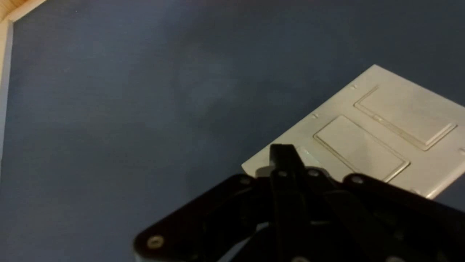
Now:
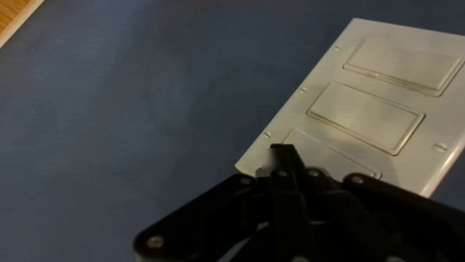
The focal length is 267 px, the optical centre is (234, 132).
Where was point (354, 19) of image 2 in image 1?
[373, 65]
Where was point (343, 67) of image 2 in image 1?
[354, 105]
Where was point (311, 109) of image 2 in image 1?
[317, 134]
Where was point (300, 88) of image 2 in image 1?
[313, 114]
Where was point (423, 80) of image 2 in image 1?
[417, 134]
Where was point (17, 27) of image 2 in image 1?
out of view
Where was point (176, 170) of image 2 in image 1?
[188, 157]
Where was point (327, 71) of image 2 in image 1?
[339, 105]
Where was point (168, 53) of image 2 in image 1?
[203, 51]
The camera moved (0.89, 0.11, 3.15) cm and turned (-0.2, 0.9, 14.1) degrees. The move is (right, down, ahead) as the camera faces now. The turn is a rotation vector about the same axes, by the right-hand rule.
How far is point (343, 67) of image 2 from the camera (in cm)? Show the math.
In image 1: (354, 105)
Lens distortion: small
Corrected for the turn = (354, 105) rotated by (0.2, -0.9, -14.1) degrees = (339, 77)
Parallax in y = 77 − 67 = 10 px
Pixels from centre = 77 − 132 = -55 px
Depth = (focal length × move down − pixels from centre × move ahead) ÷ parallax = (267 × 0.11 − (-55) × 3.15) ÷ 10 = (29.37 − (-173.25)) ÷ 10 = 202.62 ÷ 10 = 20.3 cm
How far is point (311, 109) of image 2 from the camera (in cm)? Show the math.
In image 1: (317, 134)
Lens distortion: small
Corrected for the turn = (317, 134) rotated by (0.2, -0.9, -14.1) degrees = (310, 113)
Parallax in y = 113 − 109 = 4 px, too small to triangulate
Depth ≈ 20.1 cm
